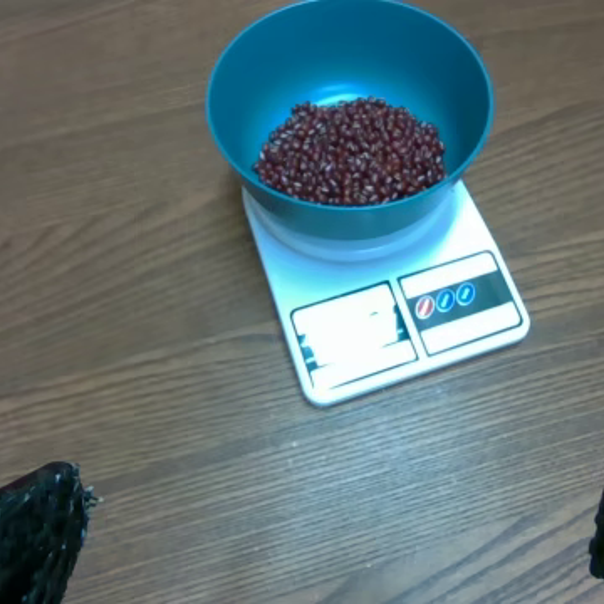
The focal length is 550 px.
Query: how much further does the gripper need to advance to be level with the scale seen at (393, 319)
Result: I'd say 238 mm.
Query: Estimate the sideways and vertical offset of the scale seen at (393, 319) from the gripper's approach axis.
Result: Go 27 mm right and 90 mm down.
